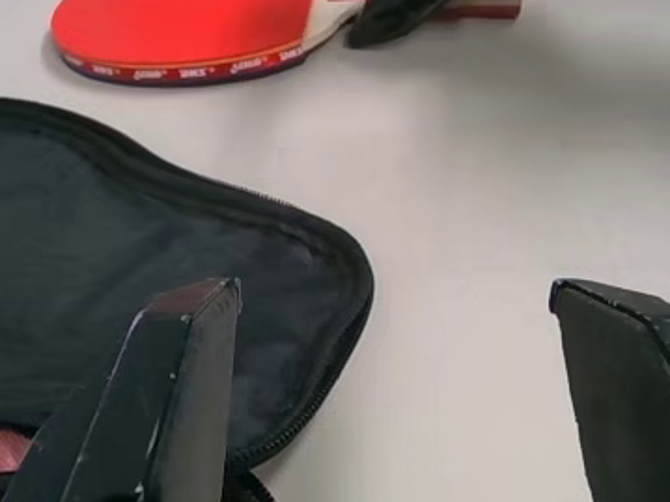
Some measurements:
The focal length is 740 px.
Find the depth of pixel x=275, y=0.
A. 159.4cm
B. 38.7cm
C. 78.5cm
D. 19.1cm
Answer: B.
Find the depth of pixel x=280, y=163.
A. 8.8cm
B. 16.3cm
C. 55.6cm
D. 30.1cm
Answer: D.
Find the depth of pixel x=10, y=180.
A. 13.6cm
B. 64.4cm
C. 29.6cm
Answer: C.
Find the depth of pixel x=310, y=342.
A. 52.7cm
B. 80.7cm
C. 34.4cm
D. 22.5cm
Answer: D.
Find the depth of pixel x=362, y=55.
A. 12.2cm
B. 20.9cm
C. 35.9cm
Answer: C.
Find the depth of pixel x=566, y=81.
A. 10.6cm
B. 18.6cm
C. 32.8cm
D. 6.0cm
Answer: C.
